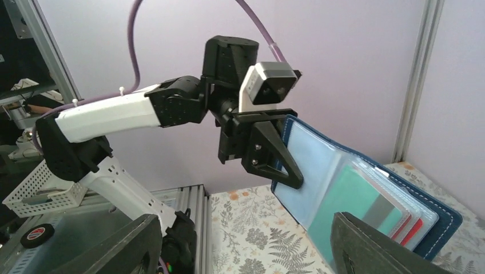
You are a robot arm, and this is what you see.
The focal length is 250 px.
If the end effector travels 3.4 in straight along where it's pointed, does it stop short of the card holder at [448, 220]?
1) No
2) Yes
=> 1) No
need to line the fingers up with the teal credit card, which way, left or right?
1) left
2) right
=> 2) right
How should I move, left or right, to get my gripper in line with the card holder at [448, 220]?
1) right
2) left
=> 1) right
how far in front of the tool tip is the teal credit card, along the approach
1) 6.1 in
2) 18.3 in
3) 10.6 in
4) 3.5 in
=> 4) 3.5 in
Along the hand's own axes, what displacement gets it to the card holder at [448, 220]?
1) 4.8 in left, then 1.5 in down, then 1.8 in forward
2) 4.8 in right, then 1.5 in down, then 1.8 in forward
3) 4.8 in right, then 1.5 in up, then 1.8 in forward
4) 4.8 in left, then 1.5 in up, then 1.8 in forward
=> 2) 4.8 in right, then 1.5 in down, then 1.8 in forward
